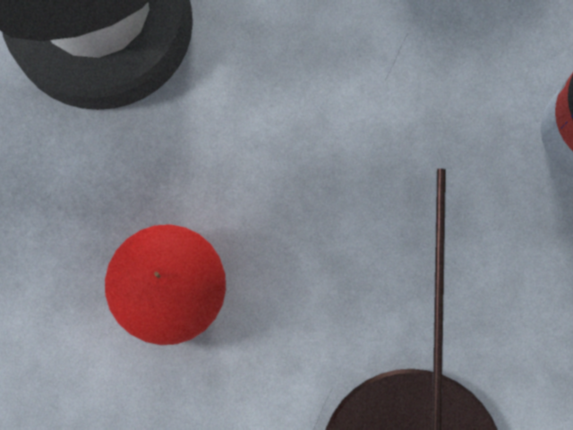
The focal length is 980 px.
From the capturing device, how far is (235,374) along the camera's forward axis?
26.51 inches

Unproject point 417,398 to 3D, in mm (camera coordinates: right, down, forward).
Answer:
(88, 123, 656)

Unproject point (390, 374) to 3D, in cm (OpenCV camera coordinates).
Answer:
(7.0, 10.7, 66.0)

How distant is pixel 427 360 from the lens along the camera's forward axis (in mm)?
675

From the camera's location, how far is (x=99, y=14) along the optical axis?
58.7 cm

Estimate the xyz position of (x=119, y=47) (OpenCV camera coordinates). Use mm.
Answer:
(-116, -116, 682)

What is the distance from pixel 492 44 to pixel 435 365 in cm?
28.4

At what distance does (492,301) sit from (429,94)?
0.157m

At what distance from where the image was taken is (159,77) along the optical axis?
2.286ft

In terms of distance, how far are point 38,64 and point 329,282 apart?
0.829ft

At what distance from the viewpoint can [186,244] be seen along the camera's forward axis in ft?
2.056

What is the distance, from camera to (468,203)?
0.698 meters

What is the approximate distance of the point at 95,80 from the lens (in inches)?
26.82

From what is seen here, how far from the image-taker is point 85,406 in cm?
66.9

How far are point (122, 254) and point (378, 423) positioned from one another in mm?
202

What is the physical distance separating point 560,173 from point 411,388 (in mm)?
190

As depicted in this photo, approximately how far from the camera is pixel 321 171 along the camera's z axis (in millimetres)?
703

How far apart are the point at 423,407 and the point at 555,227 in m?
0.160
